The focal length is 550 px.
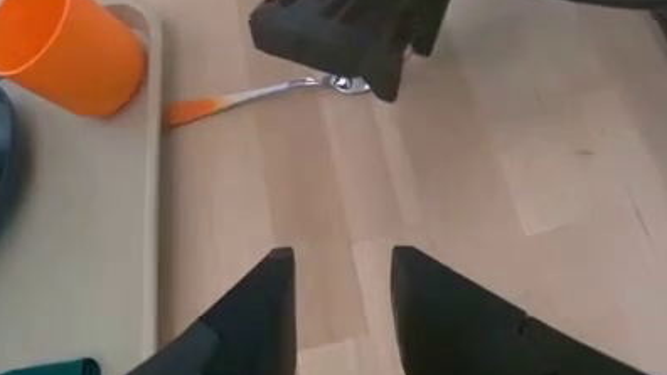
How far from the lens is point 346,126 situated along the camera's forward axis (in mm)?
357

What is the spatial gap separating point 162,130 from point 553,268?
0.29 metres

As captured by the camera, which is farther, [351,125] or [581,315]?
[351,125]

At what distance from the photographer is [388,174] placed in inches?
13.22

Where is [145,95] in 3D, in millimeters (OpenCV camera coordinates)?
(-153, -75, 427)

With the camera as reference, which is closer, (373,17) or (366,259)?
(373,17)

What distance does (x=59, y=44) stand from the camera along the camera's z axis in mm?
354

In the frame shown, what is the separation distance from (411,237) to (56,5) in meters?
0.32

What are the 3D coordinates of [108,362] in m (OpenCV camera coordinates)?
(-0.156, 0.121, 0.362)

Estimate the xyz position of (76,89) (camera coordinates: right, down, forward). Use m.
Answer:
(-0.190, -0.072, 0.385)

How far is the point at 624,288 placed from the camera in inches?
10.65

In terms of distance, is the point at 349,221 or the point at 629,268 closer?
the point at 629,268

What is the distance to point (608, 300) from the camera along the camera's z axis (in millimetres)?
272

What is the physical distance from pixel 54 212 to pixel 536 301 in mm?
365

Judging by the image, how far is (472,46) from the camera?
34.2 cm

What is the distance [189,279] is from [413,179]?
16.5 centimetres

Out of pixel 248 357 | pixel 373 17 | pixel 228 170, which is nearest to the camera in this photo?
pixel 248 357

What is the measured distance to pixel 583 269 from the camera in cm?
28.0

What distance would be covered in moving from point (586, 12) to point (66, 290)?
1.312ft

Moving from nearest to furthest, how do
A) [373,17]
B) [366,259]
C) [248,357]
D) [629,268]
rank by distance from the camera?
[248,357] < [373,17] < [629,268] < [366,259]

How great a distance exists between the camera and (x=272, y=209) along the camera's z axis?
14.07 inches

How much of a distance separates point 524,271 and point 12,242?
1.306 feet

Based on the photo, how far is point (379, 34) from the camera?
0.706 feet
